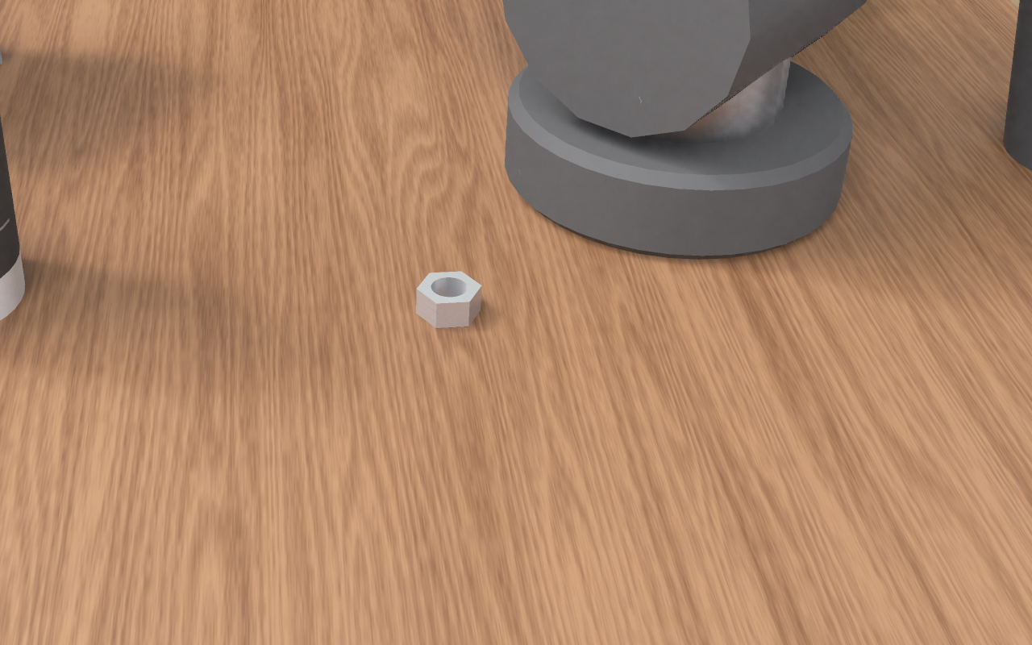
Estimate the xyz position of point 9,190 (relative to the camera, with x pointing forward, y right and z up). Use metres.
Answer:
(0.496, -0.164, 0.043)

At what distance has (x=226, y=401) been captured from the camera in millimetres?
474

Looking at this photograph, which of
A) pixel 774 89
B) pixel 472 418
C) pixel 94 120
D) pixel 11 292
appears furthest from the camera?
pixel 94 120

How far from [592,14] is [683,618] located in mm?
225

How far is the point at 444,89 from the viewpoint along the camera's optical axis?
26.30 inches

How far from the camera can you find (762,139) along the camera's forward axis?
0.566 meters

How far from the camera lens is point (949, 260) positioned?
569 millimetres

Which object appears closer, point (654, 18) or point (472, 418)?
point (472, 418)

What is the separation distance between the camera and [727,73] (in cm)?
51.0

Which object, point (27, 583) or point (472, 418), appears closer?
point (27, 583)

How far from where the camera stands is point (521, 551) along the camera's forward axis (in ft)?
1.393

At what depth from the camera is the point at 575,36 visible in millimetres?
540

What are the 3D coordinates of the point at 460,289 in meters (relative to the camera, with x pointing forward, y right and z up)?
(0.522, -0.019, 0.011)

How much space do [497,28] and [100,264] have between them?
26.3 cm

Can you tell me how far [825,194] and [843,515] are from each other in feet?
0.535

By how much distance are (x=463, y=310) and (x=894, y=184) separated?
0.679 ft

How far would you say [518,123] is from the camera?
0.574 m

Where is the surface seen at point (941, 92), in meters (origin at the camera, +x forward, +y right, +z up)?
(0.693, 0.193, 0.104)

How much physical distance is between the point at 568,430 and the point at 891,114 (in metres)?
0.278

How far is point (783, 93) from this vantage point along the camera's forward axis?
0.580 metres

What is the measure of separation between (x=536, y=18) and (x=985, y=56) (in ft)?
0.930

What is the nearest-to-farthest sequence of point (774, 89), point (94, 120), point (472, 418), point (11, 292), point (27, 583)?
point (27, 583) → point (472, 418) → point (11, 292) → point (774, 89) → point (94, 120)
